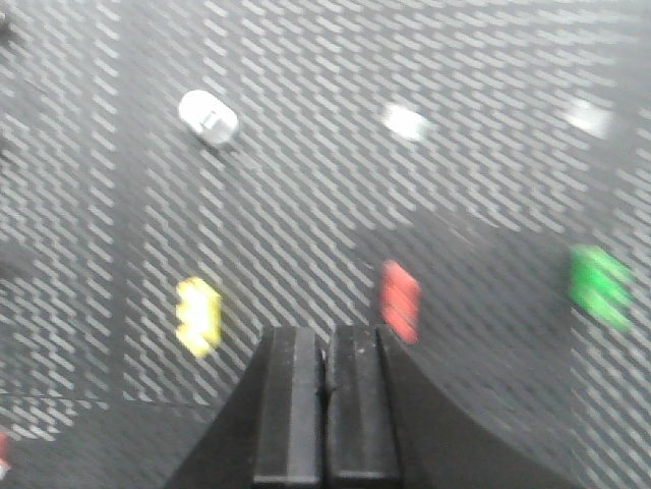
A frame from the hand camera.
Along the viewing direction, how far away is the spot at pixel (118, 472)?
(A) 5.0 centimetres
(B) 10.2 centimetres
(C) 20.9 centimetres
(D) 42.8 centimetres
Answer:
(D) 42.8 centimetres
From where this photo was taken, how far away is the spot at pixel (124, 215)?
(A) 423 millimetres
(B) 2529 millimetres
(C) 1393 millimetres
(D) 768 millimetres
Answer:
(A) 423 millimetres
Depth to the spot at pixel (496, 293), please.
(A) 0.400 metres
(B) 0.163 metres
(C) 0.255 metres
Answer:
(A) 0.400 metres
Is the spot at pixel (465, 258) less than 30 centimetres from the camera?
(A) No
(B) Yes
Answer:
(A) No
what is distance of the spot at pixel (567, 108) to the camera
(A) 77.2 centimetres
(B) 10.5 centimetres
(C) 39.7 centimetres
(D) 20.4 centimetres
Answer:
(C) 39.7 centimetres
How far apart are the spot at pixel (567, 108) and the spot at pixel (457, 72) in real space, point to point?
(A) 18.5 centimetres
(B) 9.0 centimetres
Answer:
(B) 9.0 centimetres
